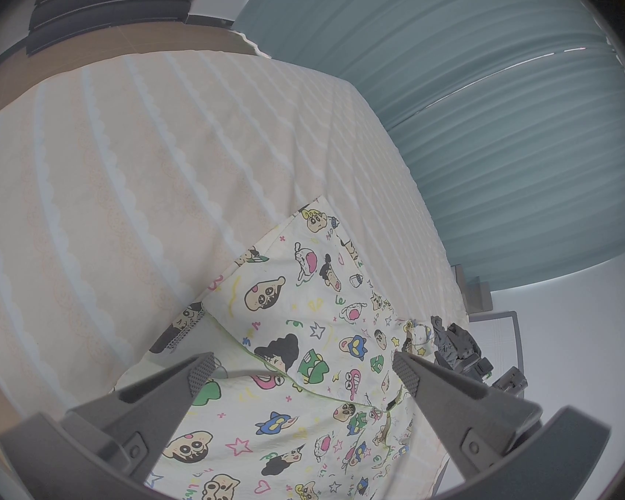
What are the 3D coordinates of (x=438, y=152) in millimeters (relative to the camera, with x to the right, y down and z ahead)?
(871, -684, 1102)

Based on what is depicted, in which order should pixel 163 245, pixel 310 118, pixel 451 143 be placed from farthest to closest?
pixel 451 143 → pixel 310 118 → pixel 163 245

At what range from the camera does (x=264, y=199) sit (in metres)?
0.259

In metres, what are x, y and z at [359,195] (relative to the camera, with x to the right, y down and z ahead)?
(0.116, -0.136, 0.460)

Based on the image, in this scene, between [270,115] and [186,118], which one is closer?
[186,118]

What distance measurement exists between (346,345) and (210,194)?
0.285m

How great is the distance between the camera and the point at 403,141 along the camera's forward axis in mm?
1184

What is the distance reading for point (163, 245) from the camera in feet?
0.511

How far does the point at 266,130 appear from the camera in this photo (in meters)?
0.304

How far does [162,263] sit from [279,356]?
159 mm

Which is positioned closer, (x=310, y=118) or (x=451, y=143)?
(x=310, y=118)

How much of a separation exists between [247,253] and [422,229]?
88.5cm

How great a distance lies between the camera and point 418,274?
24.90 inches

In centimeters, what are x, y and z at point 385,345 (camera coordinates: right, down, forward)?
(15.5, 19.9, 35.8)

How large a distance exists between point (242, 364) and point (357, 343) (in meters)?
0.199

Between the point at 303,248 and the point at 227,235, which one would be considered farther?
the point at 303,248

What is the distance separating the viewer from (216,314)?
0.170 metres

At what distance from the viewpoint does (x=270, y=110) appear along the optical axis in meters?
0.330

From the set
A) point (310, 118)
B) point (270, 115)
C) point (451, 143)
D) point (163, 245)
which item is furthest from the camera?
point (451, 143)

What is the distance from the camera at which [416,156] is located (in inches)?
47.14

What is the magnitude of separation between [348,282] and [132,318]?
0.993ft

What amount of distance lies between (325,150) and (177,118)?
0.304 m

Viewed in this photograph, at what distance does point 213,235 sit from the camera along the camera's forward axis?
0.641 ft
